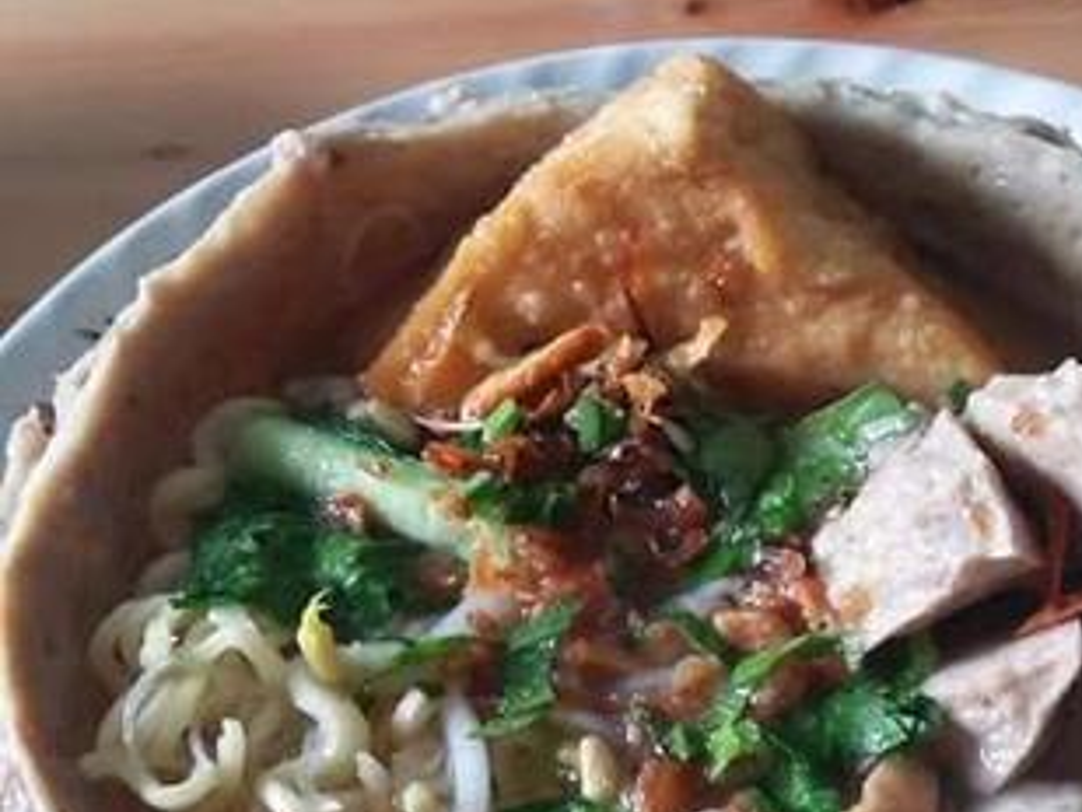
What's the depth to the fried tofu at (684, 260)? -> about 21.4 inches
